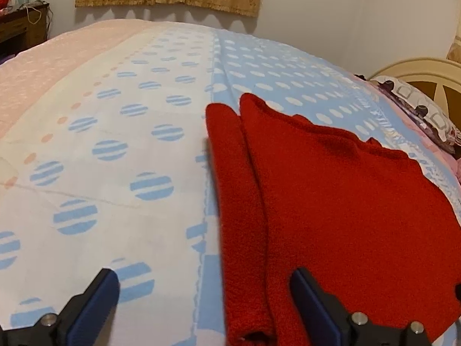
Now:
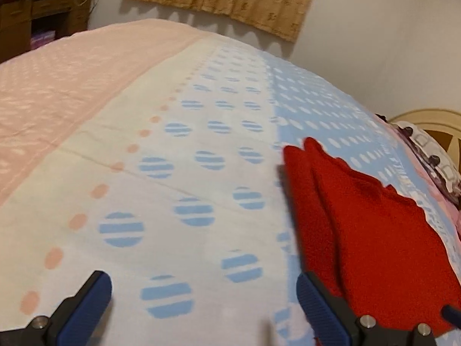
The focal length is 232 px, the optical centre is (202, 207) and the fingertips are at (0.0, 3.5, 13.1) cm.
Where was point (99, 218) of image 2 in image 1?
out of view
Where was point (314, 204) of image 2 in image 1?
[239, 175]
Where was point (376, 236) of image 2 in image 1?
[352, 203]
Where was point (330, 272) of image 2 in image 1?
[258, 269]
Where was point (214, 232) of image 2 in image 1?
[93, 239]
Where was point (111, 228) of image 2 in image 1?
out of view
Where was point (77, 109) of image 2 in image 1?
out of view
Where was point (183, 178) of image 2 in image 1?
[72, 179]
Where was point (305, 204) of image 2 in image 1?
[227, 176]
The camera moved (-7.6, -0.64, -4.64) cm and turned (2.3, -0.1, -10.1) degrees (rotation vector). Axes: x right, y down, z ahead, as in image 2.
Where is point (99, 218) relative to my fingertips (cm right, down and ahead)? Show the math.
In image 1: out of view, so can't triangulate
Depth by eye ≈ 14.9 cm
Right of the camera ≈ -7.1 cm
Down from the camera ≈ 0.7 cm
Offset = (right, down, depth) − fingertips = (-7.1, 0.7, 14.9) − (0.0, 3.5, 13.1) = (-7.1, -2.8, 1.8) cm
Between the fingers? no
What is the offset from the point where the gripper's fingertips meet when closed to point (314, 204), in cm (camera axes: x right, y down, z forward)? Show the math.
In image 1: (239, 175)
Lens distortion: too large to triangulate
Depth by eye ≈ 19.2 cm
Right of the camera ≈ 10.1 cm
Down from the camera ≈ -0.3 cm
Offset = (right, down, depth) − fingertips = (10.1, -0.3, 19.2) − (0.0, 3.5, 13.1) = (10.1, -3.8, 6.1) cm
Between the fingers? no
